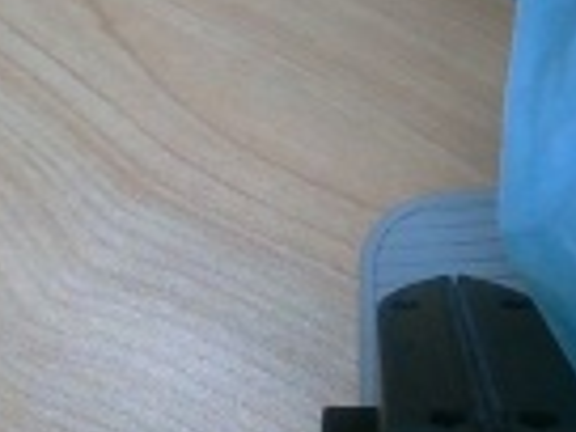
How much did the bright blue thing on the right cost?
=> The photo can't show its price.
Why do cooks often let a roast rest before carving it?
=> Resting helps the meat hold on to its juices when it's cut.
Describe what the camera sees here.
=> Most of the view is a light wooden surface with wavy grain. At the lower right, dark gripper fingers are over a flat, grey-blue, ridged item with a rounded corner. Something bright blue runs down the right edge, and the picture is rather blurry.
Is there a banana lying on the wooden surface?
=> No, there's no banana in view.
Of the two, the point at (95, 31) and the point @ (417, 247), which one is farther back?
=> The point at (95, 31)
